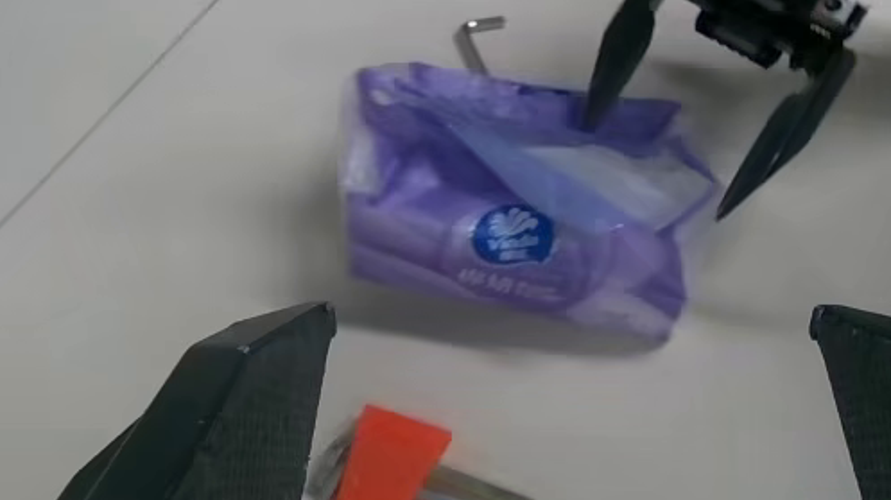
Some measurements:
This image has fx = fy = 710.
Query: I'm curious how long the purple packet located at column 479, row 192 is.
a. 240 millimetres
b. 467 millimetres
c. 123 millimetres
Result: c
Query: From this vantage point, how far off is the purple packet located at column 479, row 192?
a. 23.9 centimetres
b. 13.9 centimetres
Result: a
